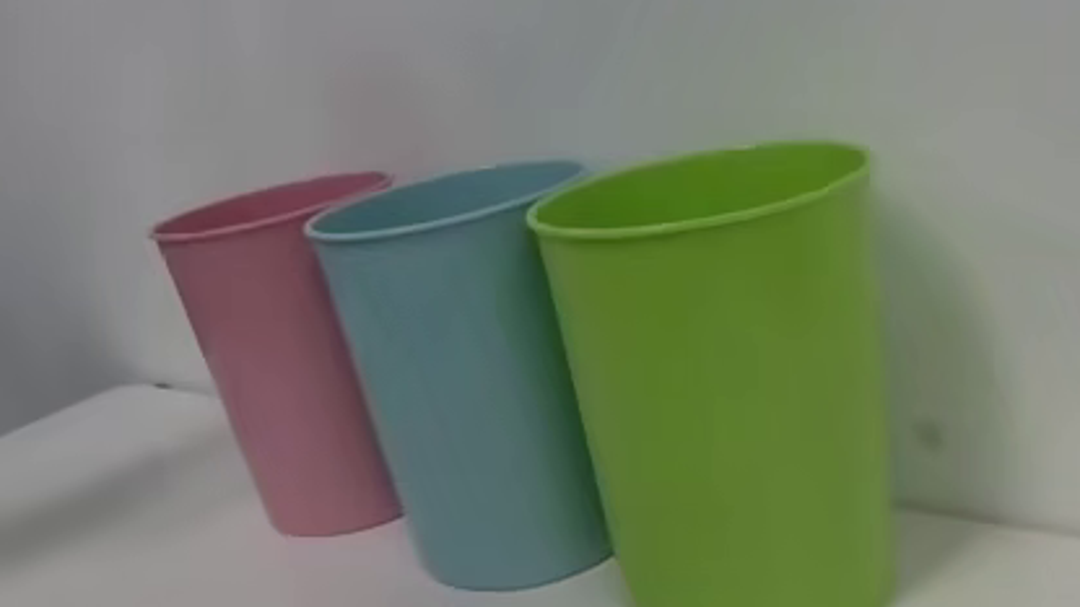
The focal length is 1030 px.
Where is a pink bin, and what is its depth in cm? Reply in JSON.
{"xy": [281, 356], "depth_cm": 65.4}
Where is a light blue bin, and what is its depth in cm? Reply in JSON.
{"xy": [468, 380], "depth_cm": 54.6}
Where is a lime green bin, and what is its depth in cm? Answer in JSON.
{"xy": [738, 405], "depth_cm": 44.6}
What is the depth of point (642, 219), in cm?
56.3
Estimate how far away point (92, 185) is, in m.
1.011
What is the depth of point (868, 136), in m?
0.527
